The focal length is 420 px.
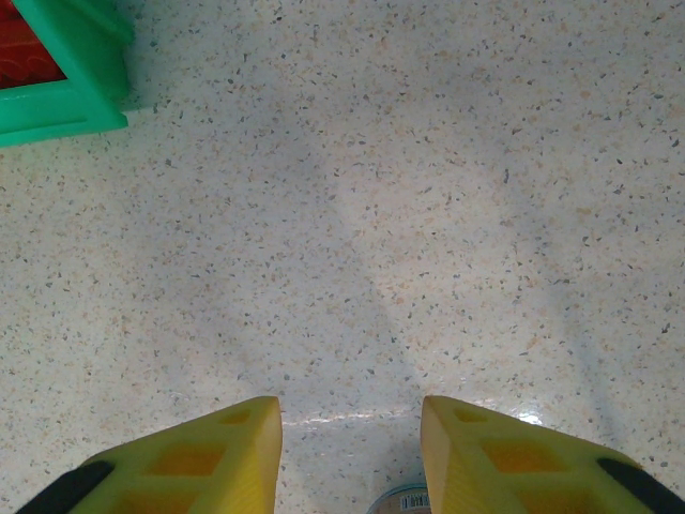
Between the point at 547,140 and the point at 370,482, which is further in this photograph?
the point at 370,482

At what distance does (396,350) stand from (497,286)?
6.7 centimetres

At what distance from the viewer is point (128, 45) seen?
0.787 feet

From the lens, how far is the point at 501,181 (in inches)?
8.91

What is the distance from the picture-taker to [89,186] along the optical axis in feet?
0.824

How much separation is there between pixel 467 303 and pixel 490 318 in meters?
0.016

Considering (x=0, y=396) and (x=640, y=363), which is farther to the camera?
(x=0, y=396)

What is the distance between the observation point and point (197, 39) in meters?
0.236

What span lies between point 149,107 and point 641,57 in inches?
10.58

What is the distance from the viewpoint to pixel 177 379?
257 millimetres

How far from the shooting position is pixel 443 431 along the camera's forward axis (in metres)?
0.073

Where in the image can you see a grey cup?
[401,501]

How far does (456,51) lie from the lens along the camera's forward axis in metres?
0.222

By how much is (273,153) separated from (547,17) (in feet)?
0.531

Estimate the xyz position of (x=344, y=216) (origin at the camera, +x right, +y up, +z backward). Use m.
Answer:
(0.000, 0.025, -0.237)

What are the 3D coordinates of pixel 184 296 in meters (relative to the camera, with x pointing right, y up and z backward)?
(-0.096, -0.021, -0.251)

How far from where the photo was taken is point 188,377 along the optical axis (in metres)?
0.256

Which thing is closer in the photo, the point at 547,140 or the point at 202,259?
the point at 547,140
